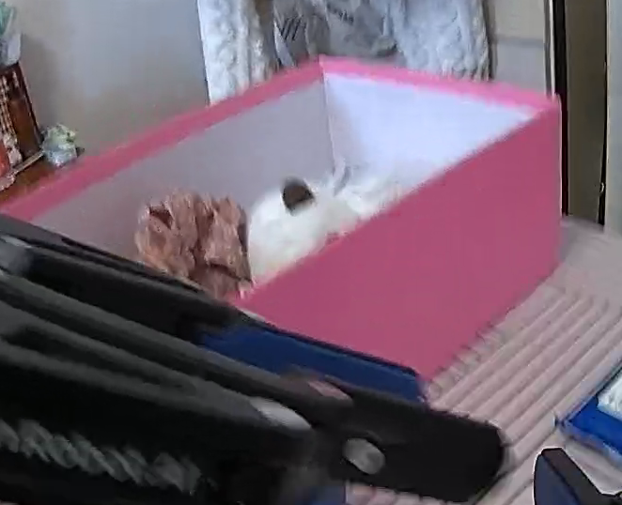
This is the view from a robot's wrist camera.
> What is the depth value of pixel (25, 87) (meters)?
I'd say 1.373 meters.
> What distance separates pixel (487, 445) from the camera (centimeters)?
The camera is 13.3 centimeters from pixel (487, 445).
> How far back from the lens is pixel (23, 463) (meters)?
0.079 meters or so.
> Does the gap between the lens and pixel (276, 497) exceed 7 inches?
no
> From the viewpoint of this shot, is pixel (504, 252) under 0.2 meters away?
no
